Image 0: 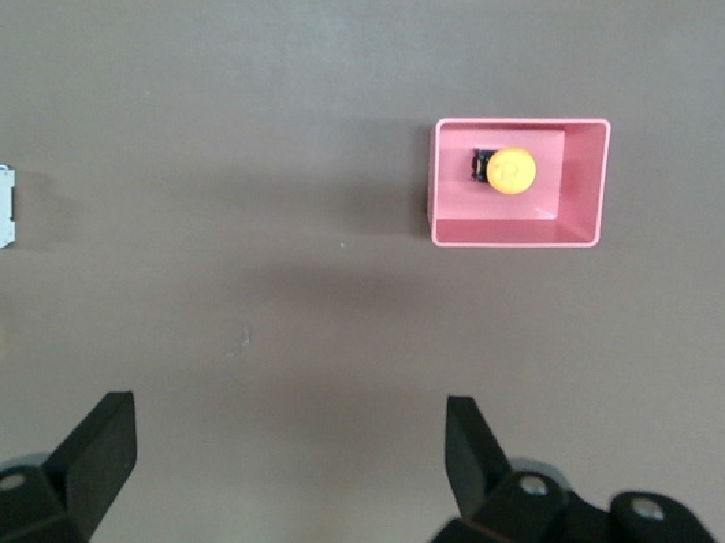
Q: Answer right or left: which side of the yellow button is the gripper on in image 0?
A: Left
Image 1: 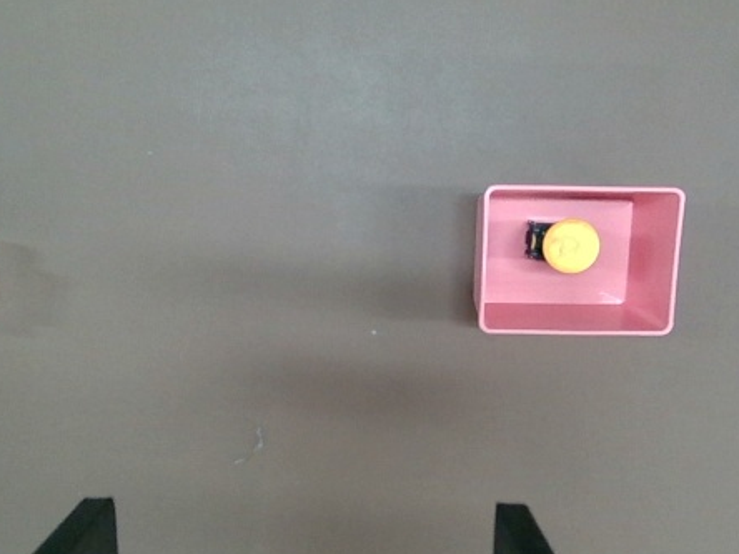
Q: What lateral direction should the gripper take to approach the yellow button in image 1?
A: Right
